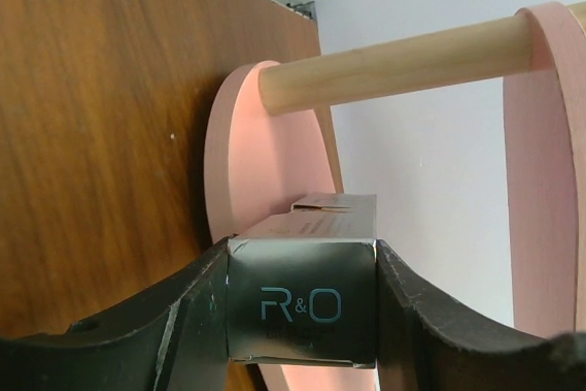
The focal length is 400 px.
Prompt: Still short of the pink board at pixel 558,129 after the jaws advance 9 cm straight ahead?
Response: No

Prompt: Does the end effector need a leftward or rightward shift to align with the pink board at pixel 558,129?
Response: Right

